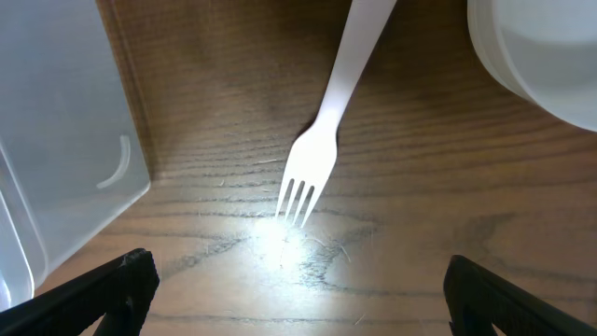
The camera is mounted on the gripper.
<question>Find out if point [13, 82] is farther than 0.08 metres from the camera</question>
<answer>yes</answer>
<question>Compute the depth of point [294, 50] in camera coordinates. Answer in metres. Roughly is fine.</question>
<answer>0.16 metres</answer>
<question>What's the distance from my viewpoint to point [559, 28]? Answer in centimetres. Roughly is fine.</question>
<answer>15 centimetres</answer>
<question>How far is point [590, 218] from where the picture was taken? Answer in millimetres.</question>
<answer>170 millimetres</answer>
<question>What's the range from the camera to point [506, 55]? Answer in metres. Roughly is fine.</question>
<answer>0.11 metres</answer>
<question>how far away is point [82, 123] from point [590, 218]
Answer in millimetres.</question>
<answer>297 millimetres</answer>
